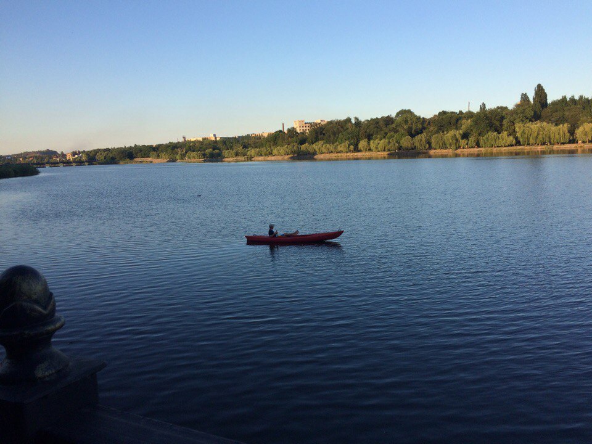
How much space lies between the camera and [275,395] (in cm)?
1323

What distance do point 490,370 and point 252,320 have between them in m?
8.95

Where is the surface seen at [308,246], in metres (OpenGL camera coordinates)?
(0.93, -1.79, -36.06)

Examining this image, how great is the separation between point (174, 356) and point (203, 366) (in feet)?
4.34

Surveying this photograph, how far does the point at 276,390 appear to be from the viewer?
13.5 metres

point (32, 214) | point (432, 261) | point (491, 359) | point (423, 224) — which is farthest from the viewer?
point (32, 214)

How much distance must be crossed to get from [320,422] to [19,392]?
28.2 ft

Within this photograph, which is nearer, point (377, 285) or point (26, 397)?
point (26, 397)

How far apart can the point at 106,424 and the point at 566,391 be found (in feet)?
40.7

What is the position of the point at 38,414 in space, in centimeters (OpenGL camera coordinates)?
(-244, -182, -465)

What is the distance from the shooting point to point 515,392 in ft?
42.7

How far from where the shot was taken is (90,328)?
18.6 m

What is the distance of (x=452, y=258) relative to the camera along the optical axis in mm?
29312

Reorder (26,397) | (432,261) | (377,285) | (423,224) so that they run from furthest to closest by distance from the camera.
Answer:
(423,224) → (432,261) → (377,285) → (26,397)

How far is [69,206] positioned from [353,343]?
208 feet

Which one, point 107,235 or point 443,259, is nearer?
point 443,259

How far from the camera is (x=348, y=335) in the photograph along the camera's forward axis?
17.4 metres

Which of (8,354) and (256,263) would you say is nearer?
(8,354)

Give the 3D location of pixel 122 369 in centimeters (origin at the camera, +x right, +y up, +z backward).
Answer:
(-532, -452, -1502)

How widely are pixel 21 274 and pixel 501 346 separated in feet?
49.4

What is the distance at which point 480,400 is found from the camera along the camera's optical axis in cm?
1265

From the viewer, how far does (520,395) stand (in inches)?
506

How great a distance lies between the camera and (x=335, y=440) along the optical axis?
1119 centimetres
